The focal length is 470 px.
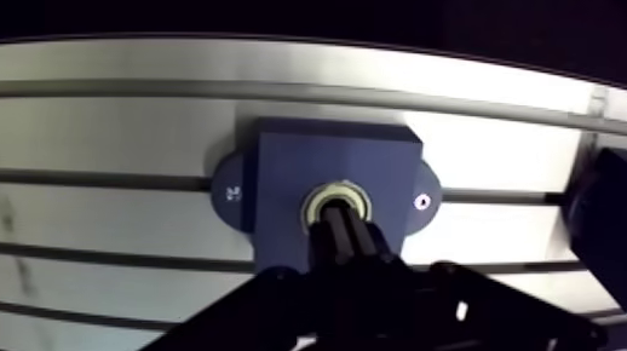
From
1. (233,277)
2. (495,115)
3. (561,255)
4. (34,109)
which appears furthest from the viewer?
(561,255)

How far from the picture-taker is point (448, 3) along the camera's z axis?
211 millimetres

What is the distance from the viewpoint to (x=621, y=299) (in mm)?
220

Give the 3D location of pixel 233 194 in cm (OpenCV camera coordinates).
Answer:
(-3.9, 0.9, 22.5)

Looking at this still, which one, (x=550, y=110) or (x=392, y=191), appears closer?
(x=392, y=191)

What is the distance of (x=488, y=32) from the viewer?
8.61 inches

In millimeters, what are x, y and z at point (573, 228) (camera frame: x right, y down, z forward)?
(164, 32, 258)

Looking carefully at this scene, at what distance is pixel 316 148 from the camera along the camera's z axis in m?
0.206

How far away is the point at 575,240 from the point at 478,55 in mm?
141

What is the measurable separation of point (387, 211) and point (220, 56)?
0.107 metres

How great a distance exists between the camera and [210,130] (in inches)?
8.70

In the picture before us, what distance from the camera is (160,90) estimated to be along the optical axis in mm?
216

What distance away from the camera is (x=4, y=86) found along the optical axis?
0.203m

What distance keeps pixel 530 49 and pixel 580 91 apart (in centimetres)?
4.2

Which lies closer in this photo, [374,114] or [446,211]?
[374,114]

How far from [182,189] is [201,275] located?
54mm

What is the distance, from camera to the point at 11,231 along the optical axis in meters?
0.230

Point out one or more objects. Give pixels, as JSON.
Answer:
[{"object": "metal bearing", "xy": [339, 201]}]
